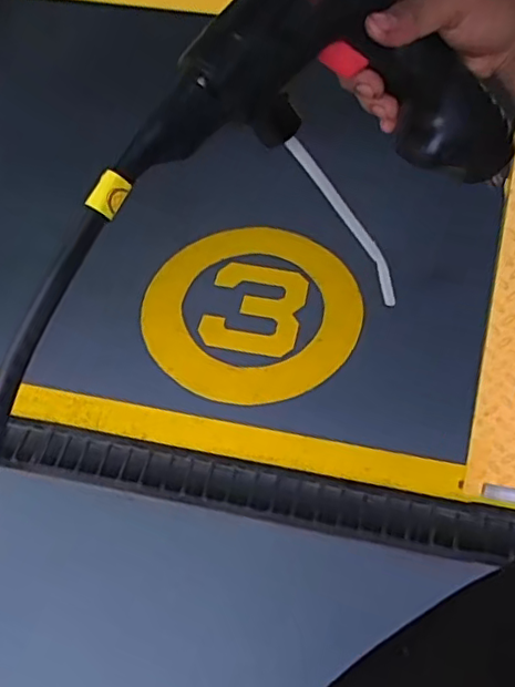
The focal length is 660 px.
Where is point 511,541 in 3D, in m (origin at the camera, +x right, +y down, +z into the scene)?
(0.551, 0.425, 1.465)

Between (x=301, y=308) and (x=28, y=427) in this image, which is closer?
(x=28, y=427)

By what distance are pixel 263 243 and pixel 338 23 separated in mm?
1528

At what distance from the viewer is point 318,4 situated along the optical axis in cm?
35.0

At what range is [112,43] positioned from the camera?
1287mm

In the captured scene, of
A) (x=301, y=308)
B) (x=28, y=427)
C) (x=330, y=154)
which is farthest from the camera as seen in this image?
(x=301, y=308)

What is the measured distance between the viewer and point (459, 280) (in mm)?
1586

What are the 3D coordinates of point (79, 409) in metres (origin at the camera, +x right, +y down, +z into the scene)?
(-0.437, 0.159, 1.665)

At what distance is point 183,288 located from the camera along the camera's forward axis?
1895mm

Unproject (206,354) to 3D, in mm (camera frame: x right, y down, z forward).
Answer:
(-132, 25, 1756)

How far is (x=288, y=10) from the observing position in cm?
34.4

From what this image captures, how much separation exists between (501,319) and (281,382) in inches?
30.31

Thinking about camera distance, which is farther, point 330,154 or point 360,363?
point 360,363

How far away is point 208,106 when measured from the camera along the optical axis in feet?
1.178

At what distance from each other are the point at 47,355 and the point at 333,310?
0.753 meters

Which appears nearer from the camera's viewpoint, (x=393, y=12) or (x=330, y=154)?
(x=393, y=12)

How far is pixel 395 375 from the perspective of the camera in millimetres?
1787

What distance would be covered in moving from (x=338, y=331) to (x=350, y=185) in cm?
50.6

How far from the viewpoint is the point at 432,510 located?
1.506 meters

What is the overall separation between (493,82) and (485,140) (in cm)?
4.1

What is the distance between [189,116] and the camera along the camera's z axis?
0.357 metres

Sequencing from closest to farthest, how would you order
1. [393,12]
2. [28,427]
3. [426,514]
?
[393,12]
[426,514]
[28,427]

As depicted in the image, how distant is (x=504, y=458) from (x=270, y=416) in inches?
27.00
